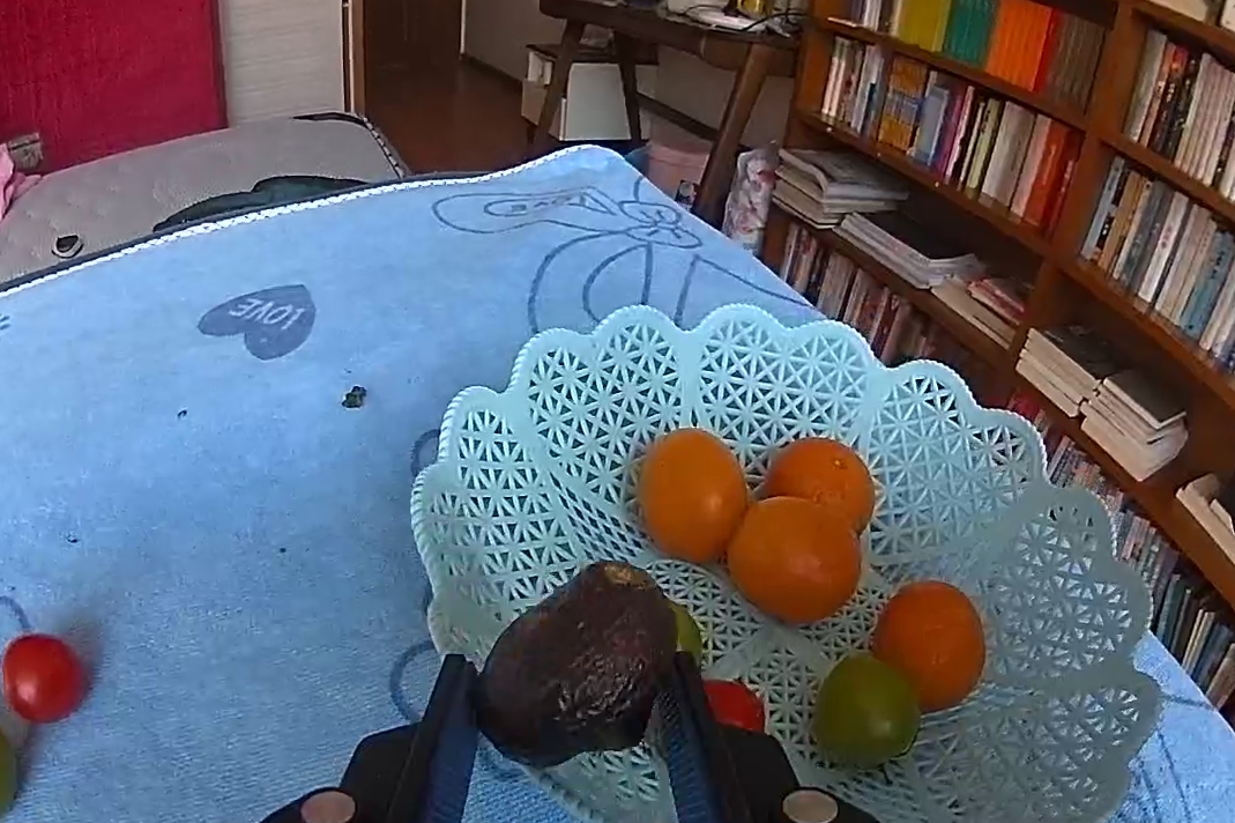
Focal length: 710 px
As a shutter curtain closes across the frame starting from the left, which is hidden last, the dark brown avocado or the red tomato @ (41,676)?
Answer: The dark brown avocado
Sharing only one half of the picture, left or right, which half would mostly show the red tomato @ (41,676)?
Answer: Left
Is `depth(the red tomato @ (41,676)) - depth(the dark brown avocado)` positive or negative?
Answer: Positive
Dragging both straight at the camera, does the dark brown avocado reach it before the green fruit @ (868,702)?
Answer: Yes
